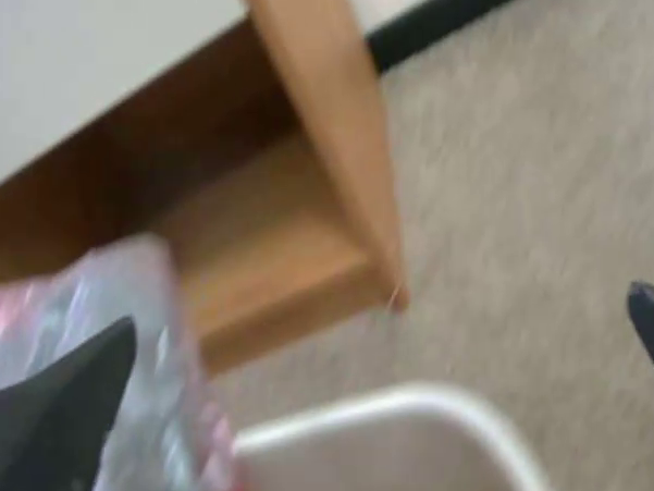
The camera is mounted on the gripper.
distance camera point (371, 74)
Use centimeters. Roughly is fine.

Somewhere near 72 centimeters.

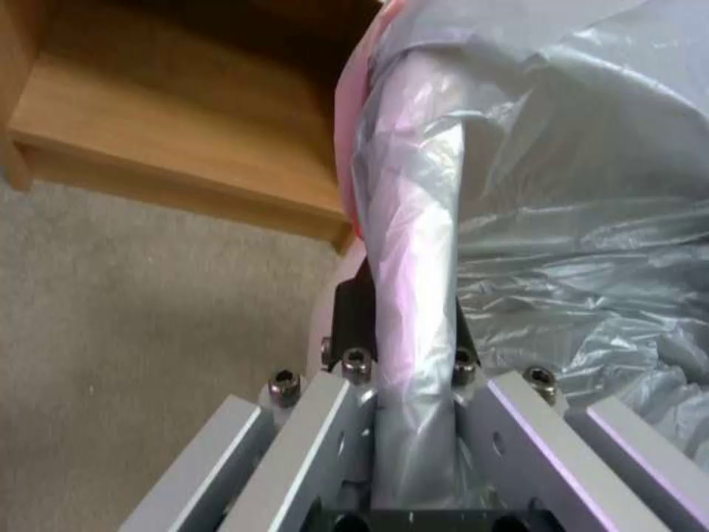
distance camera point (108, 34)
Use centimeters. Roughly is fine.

Somewhere near 43 centimeters.

